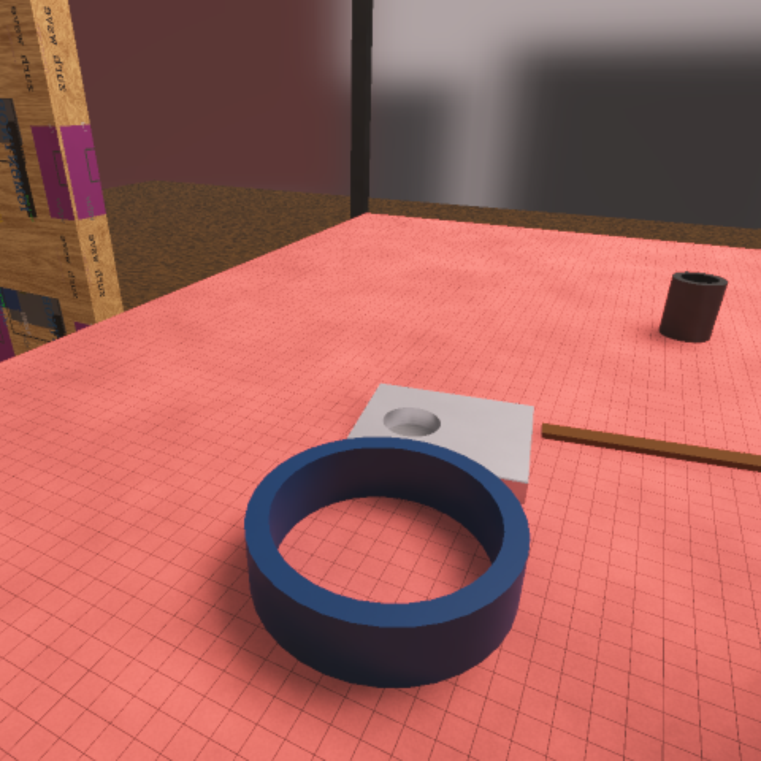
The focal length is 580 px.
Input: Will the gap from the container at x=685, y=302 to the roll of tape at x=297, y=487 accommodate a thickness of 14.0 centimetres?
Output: Yes.
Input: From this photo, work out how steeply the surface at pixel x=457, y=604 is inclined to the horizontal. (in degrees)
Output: 0
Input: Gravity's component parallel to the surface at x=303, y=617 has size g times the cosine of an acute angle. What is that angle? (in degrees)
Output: 0
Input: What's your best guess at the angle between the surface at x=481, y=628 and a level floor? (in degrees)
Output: 90
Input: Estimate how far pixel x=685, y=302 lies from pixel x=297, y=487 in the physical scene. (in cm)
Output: 29.7
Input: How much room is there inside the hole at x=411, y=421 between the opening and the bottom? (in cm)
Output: 1.0
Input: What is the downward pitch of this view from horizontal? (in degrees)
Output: 27
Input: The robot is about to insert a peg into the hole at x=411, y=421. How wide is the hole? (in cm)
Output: 2.7
